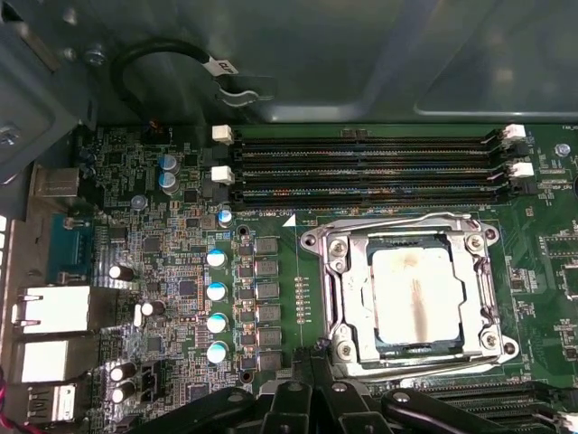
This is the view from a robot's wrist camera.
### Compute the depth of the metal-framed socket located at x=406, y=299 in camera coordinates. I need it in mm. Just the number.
167

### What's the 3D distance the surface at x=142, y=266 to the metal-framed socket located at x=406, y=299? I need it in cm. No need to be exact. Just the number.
13

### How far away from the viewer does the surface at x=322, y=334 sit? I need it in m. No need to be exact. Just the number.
0.17

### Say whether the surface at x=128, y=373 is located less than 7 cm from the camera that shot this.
No

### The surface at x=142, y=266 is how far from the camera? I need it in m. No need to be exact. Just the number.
0.17

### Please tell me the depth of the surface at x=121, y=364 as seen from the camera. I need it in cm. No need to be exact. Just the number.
15

